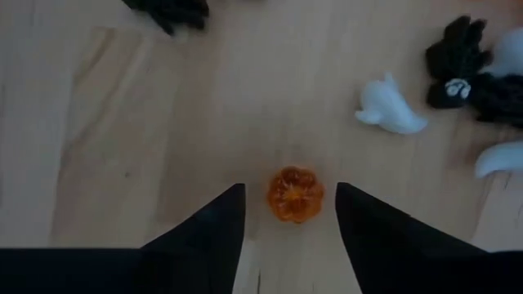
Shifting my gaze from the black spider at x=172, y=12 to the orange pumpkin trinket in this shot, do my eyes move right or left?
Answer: right
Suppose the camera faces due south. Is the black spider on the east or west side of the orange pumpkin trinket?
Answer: east
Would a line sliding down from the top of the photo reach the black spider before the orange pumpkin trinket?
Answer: yes
